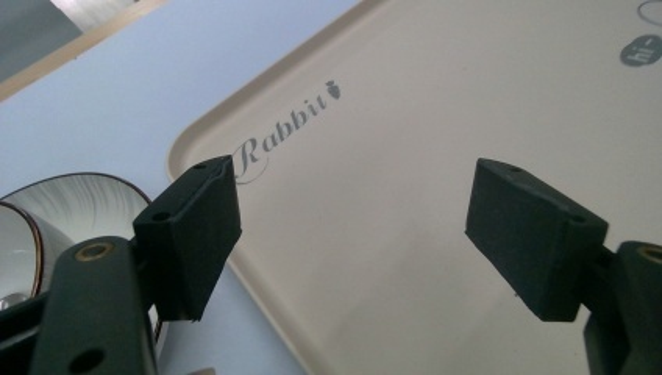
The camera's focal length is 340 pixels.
point column 425, row 80 z-depth (cm): 22.9
farther of point column 586, row 272 and point column 44, row 139: point column 44, row 139
sensor-to-point column 272, row 88 distance (cm): 25.7
real distance point column 425, row 80 to point column 44, row 139 (cm): 31.9
